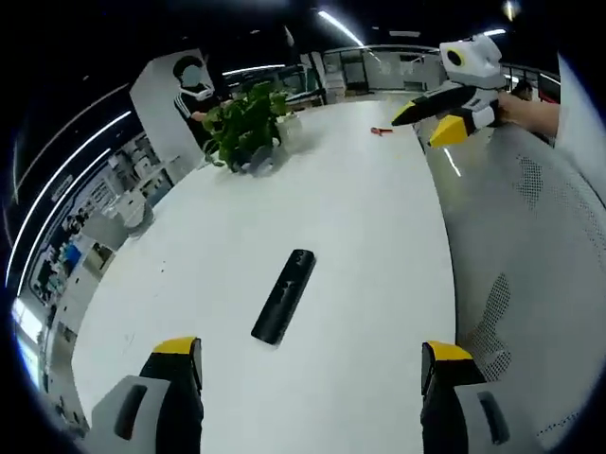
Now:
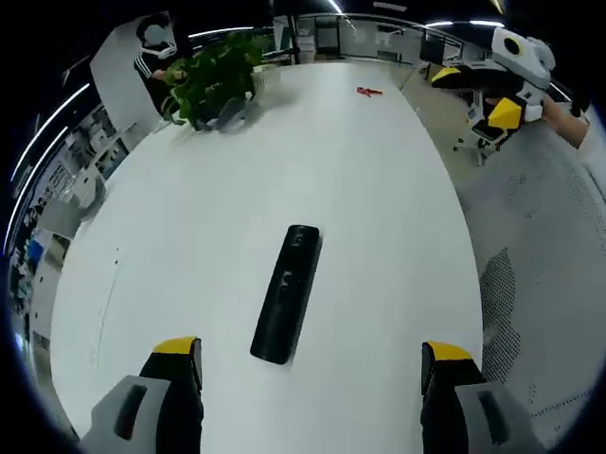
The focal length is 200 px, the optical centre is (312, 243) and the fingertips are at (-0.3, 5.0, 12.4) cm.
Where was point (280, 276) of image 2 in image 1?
[283, 284]
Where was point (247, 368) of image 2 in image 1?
[248, 347]
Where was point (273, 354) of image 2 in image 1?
[266, 335]
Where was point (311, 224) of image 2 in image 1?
[309, 249]
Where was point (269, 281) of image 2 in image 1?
[275, 289]
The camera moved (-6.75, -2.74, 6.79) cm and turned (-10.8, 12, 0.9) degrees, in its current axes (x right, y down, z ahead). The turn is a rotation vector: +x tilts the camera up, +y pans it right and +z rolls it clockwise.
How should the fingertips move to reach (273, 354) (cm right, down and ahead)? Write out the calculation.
Same point in image 1: (266, 335)
Lens distortion: noticeable, but triangulation still works here
With the camera's turn undone = (266, 335) rotated by (10.8, -12, -0.9) degrees = (225, 298)
Shift in y = 298 - 354 = -56 px
Pixels from centre = 298 - 243 = 55 px
Depth = (focal length * move down - pixels from centre * move ahead) / shift = (200 * (-2.74) - 55 * 6.79) / (-56) = (-548 - 373.45) / (-56) = -921.45 / (-56) = 16.5 cm
Right of the camera ≈ -3.7 cm
Down from the camera ≈ 10.5 cm
Offset = (right, down, depth) - fingertips = (-3.7, 10.5, 16.5) - (-0.3, 5.0, 12.4) = (-3.4, 5.5, 4.1) cm
Between the fingers? no
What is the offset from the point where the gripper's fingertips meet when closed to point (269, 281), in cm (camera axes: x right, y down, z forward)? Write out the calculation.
Same point in image 1: (275, 289)
Lens distortion: small
With the camera's turn undone = (275, 289) rotated by (10.8, -12, -0.9) degrees = (231, 253)
Shift in x = 231 - 269 = -38 px
Pixels from centre = 231 - 312 = -81 px
Depth = (focal length * move right - pixels from centre * move ahead) / shift = (200 * (-6.75) - (-81) * 6.79) / (-38) = (-1350 - (-549.99)) / (-38) = -800.01 / (-38) = 21.1 cm
Right of the camera ≈ -4.7 cm
Down from the camera ≈ 4.1 cm
Offset = (right, down, depth) - fingertips = (-4.7, 4.1, 21.1) - (-0.3, 5.0, 12.4) = (-4.4, -0.9, 8.7) cm
Between the fingers? no
